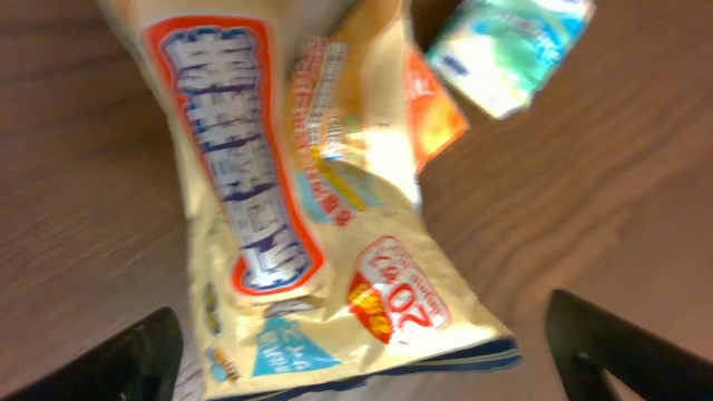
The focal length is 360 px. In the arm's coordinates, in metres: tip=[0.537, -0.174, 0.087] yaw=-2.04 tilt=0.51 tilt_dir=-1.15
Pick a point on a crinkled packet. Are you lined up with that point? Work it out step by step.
Crinkled packet: pixel (335, 301)
Where the gripper would land: (316, 288)
Gap right in the picture ~ 0.009 m
Gap up in the picture ~ -0.006 m
Picture right, in the arm's axes = (cos(yaw), sin(yaw)) = (cos(-2.04), sin(-2.04)) = (-0.452, -0.892)
Picture up, in the arm's axes = (-sin(yaw), cos(yaw)) = (0.892, -0.452)
Move = gap right * picture right + gap up * picture up = 0.009 * (-0.452, -0.892) + (-0.006) * (0.892, -0.452) = (-0.009, -0.005) m
Goal = tip + move = (0.537, -0.174) + (-0.009, -0.005) = (0.528, -0.179) m
Distance to move = sqrt((-0.009)**2 + (-0.005)**2) = 0.010 m
Lined up (within 0.02 m)? 0.010 < 0.02, so yes
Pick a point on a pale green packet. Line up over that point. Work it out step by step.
Pale green packet: pixel (498, 51)
Where the gripper would land: (316, 288)
Gap right in the picture ~ 0.092 m
Gap up in the picture ~ 0.102 m
Picture right, in the arm's axes = (cos(yaw), sin(yaw)) = (cos(-2.04), sin(-2.04)) = (-0.452, -0.892)
Picture up, in the arm's axes = (-sin(yaw), cos(yaw)) = (0.892, -0.452)
Move = gap right * picture right + gap up * picture up = 0.092 * (-0.452, -0.892) + 0.102 * (0.892, -0.452) = (0.049, -0.128) m
Goal = tip + move = (0.537, -0.174) + (0.049, -0.128) = (0.586, -0.302) m
Distance to move = sqrt(0.049**2 + (-0.128)**2) = 0.137 m
Lined up already (within 0.02 m)? 0.137 >= 0.02, so no
